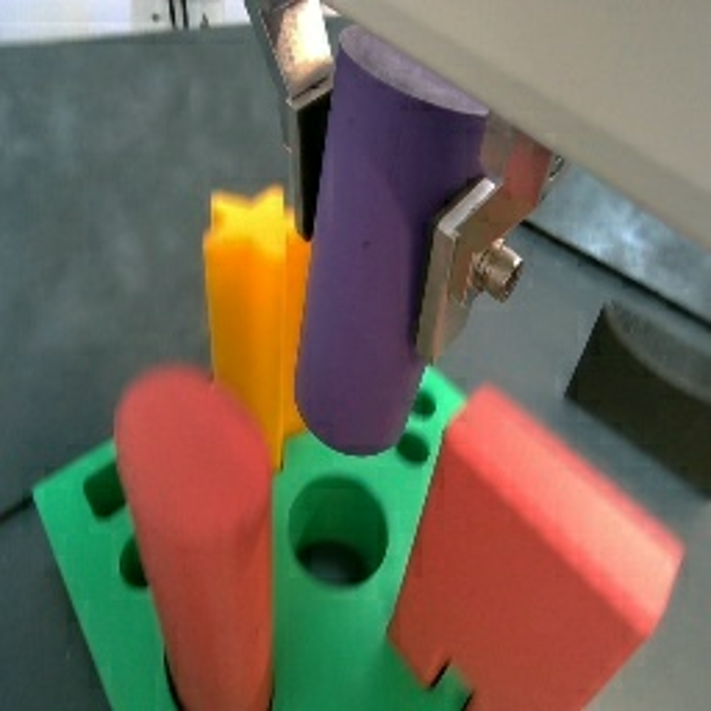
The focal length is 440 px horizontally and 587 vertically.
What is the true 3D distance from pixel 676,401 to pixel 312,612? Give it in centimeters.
30.5cm

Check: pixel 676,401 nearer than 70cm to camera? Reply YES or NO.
YES

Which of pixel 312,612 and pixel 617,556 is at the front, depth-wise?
pixel 617,556

